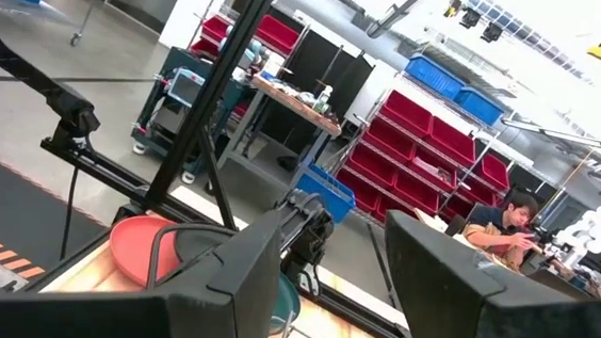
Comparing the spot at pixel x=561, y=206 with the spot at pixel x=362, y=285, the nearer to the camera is the spot at pixel x=362, y=285.
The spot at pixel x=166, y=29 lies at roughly 16.7 ft from the camera.
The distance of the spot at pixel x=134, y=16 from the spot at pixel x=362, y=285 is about 17.0 ft.
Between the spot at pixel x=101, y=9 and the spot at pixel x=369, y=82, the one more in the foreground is the spot at pixel x=369, y=82.
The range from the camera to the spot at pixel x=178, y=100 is 8.4 ft.
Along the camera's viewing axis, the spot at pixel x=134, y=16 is 17.4 ft out.
